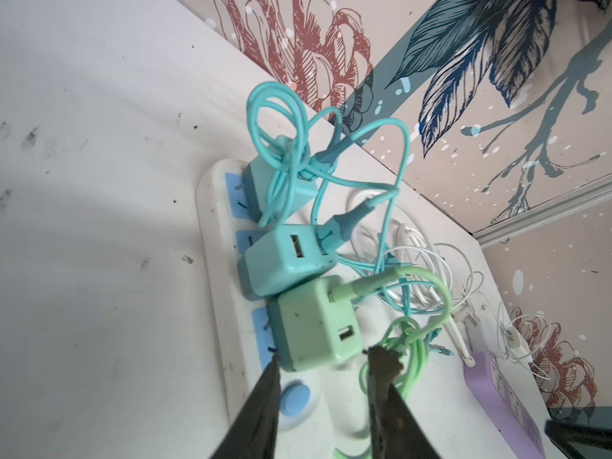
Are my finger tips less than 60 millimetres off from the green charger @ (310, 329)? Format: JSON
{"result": true}
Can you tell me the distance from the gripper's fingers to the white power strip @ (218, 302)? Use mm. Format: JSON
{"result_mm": 90}
